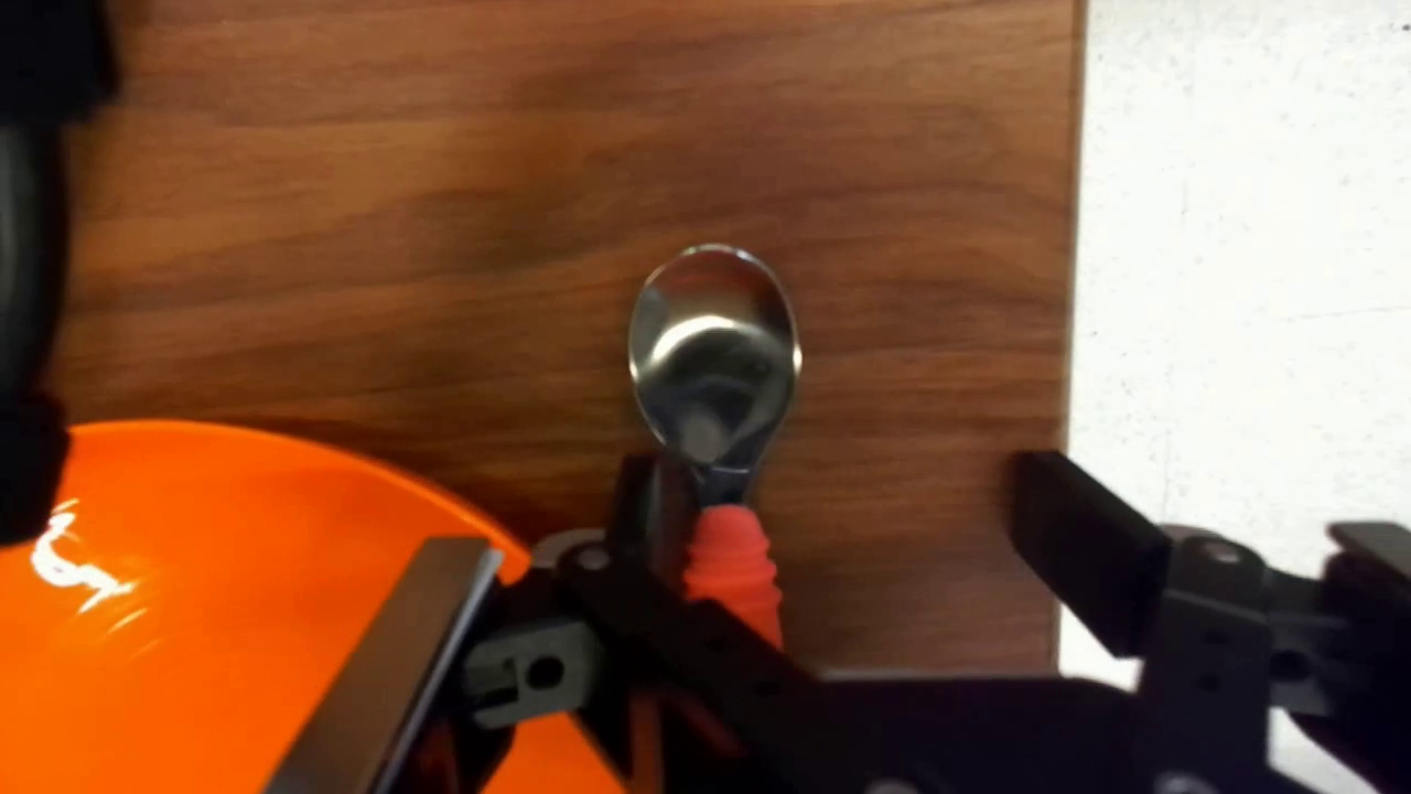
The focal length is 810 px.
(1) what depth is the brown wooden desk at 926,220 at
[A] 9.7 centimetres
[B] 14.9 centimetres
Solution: B
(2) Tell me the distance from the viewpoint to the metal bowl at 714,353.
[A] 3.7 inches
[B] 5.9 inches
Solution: B
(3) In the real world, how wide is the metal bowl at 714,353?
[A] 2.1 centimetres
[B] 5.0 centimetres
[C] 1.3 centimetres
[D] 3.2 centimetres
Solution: D
